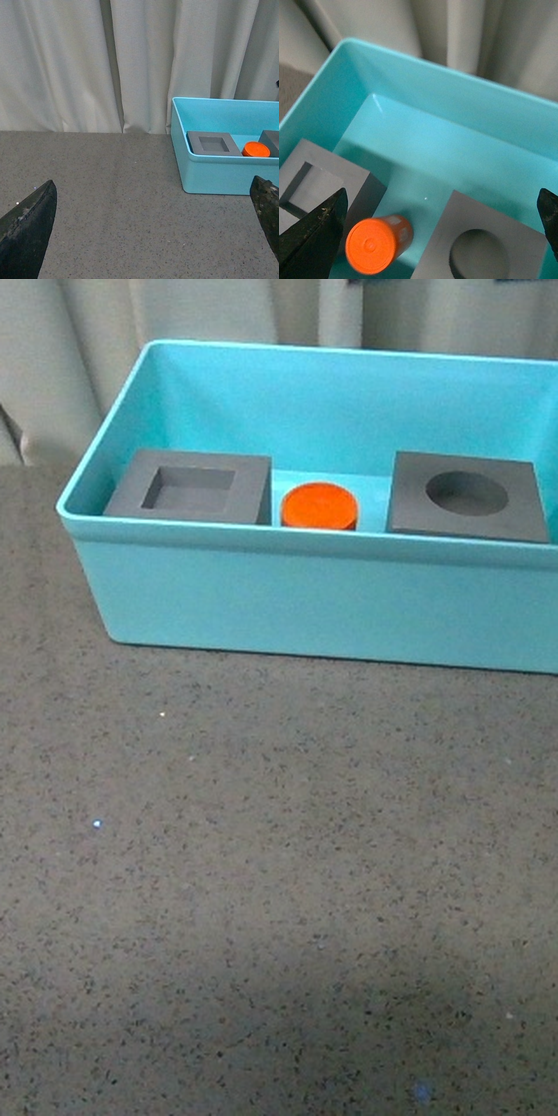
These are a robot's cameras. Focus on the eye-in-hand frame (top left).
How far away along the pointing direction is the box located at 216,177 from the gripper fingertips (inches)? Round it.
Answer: 10 inches more.
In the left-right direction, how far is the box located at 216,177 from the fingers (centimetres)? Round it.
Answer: Something like 15 centimetres to the right.
